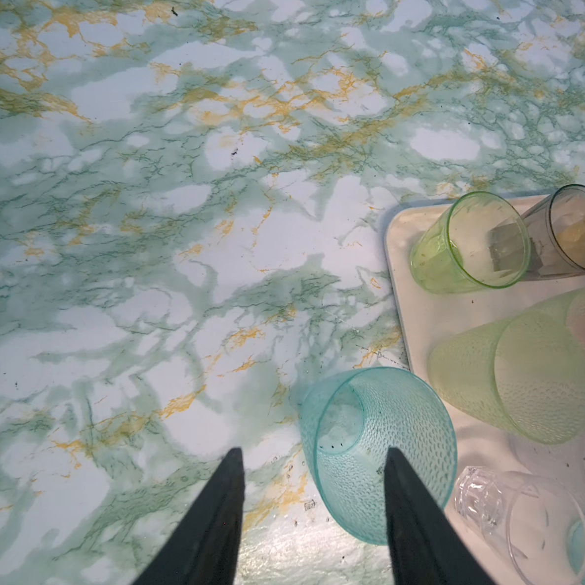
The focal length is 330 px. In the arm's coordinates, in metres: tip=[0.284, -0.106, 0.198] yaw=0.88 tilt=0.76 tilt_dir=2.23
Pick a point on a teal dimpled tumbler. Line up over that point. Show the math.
Teal dimpled tumbler: pixel (366, 410)
Spot straight below the gripper: (261, 407)
Gap right in the picture ≈ 0.087 m
Gap up in the picture ≈ -0.003 m
Picture right, in the arm's axes = (cos(yaw), sin(yaw)) = (cos(0.88), sin(0.88)) = (0.637, 0.771)
Picture up, in the arm's axes = (-sin(yaw), cos(yaw)) = (-0.771, 0.637)
Move = gap right · picture right + gap up · picture up = 0.087 · (0.637, 0.771) + (-0.003) · (-0.771, 0.637) = (0.058, 0.065) m
New position = tip + move = (0.284, -0.106) + (0.058, 0.065) = (0.342, -0.041) m
Length of the move = √(0.058² + 0.065²) = 0.087 m
Already lined up (within 0.02 m)? 0.087 ≥ 0.02, so no
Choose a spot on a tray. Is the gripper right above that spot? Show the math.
Tray: pixel (435, 315)
Spot straight below the gripper: (261, 407)
Gap right in the picture ≈ 0.160 m
Gap up in the picture ≈ 0.074 m
Picture right, in the arm's axes = (cos(yaw), sin(yaw)) = (cos(0.88), sin(0.88)) = (0.637, 0.771)
Picture up, in the arm's axes = (-sin(yaw), cos(yaw)) = (-0.771, 0.637)
Move = gap right · picture right + gap up · picture up = 0.160 · (0.637, 0.771) + 0.074 · (-0.771, 0.637) = (0.045, 0.170) m
New position = tip + move = (0.284, -0.106) + (0.045, 0.170) = (0.329, 0.064) m
Length of the move = √(0.045² + 0.170²) = 0.176 m
Lined up (within 0.02 m)? 0.176 ≥ 0.02, so no
